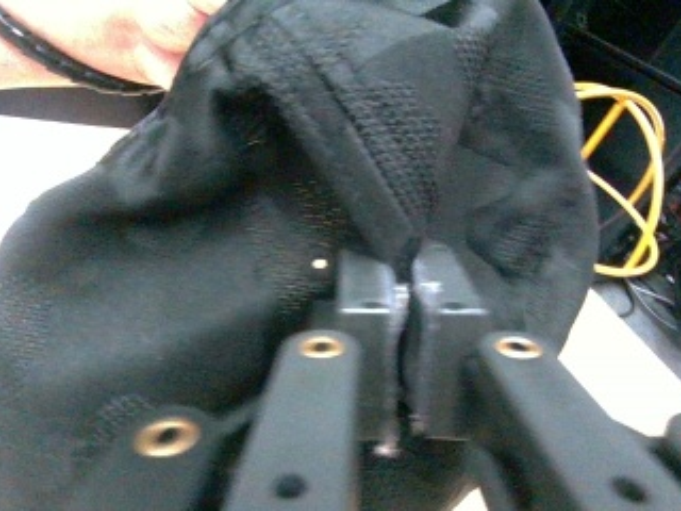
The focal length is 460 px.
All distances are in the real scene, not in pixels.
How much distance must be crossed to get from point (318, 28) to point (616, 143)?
5.653ft

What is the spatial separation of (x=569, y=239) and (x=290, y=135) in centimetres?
8.3

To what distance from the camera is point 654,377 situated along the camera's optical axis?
1.656 ft

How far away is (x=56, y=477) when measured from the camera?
3.70 inches

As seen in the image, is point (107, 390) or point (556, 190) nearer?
point (107, 390)

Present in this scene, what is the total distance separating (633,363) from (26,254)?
0.58 meters

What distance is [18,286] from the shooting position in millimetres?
100

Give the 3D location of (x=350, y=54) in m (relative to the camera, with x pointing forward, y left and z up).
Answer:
(0.089, -0.002, 0.039)

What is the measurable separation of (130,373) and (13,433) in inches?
1.08

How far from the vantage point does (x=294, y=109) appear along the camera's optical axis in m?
0.09

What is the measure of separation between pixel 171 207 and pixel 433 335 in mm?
62

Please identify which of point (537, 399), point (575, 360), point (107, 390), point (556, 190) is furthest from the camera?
point (575, 360)

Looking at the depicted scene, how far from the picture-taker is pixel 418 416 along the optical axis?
8.5 cm

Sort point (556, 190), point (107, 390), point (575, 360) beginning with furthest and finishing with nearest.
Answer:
point (575, 360) → point (556, 190) → point (107, 390)

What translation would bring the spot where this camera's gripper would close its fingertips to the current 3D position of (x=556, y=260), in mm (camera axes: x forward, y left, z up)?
(14, -49, 5)

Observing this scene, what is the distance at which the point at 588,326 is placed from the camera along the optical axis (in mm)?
538

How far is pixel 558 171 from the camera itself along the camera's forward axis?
4.78 inches

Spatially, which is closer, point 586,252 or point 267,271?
point 267,271

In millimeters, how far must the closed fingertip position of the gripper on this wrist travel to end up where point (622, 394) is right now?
470

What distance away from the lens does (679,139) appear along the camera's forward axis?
4.228 ft

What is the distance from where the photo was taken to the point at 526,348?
0.07m

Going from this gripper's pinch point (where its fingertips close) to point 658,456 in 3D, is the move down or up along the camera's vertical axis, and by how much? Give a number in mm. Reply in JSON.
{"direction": "down", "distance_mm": 18}

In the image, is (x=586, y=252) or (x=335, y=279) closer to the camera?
(x=335, y=279)

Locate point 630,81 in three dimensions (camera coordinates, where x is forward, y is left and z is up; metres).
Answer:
(1.263, -0.805, 0.481)

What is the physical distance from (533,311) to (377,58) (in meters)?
0.08

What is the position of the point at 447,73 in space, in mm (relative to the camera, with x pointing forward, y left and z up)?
(95, -22, 38)

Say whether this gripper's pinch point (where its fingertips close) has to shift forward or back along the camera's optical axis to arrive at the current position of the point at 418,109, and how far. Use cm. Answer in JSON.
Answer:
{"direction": "back", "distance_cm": 2.0}
